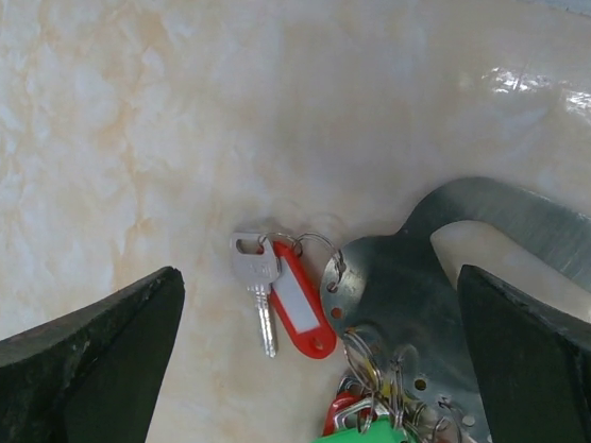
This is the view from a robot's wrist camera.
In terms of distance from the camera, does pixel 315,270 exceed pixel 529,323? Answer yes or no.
yes
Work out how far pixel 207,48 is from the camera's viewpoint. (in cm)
18cm
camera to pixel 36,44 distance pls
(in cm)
21cm
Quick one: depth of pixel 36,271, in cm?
24cm
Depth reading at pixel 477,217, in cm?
15cm
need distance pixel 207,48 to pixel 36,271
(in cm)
15cm
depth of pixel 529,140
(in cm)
14cm
